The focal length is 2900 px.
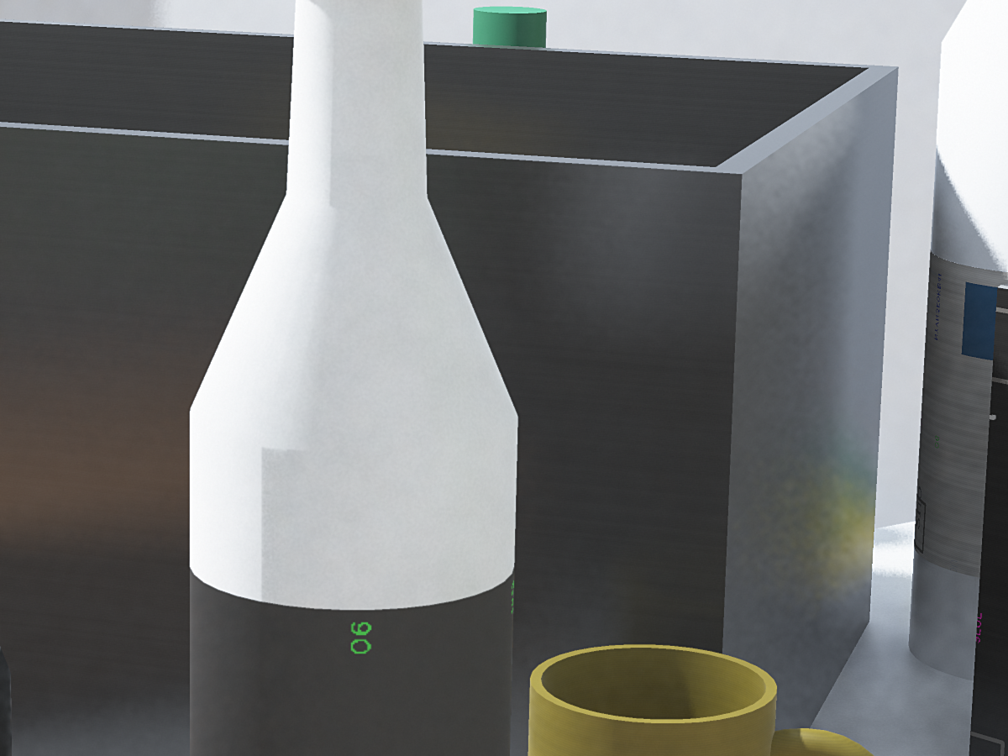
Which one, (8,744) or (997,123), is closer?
(8,744)

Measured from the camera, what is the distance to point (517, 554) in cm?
86.3

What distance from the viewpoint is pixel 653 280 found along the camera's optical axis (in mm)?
835

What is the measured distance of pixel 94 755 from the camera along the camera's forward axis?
36.09 inches

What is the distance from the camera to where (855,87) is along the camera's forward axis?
1032 millimetres

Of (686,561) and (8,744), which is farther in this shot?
(686,561)

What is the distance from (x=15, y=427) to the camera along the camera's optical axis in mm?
901

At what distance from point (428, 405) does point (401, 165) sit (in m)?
0.054

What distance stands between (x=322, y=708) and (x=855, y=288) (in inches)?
17.35

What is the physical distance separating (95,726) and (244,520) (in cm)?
28.6

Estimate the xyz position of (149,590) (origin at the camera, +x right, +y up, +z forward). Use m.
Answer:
(-0.110, -0.066, 0.900)

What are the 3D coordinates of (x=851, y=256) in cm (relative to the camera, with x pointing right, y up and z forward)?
(12.3, 4.3, 102.8)

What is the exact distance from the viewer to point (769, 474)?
903 millimetres

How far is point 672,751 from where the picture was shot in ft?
2.534

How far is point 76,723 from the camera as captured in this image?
91.6 cm

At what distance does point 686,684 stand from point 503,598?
0.177 metres

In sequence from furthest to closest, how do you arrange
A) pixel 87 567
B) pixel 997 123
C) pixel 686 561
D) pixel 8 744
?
pixel 997 123 → pixel 87 567 → pixel 686 561 → pixel 8 744

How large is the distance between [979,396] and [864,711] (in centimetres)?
12.2

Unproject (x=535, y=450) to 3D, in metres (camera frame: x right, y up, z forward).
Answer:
(0.009, -0.021, 0.855)

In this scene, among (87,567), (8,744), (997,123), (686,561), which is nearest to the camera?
(8,744)

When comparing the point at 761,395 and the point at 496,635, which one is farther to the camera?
the point at 761,395

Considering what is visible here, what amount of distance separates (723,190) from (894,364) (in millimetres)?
2848

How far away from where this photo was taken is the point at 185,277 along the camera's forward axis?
87.5 cm
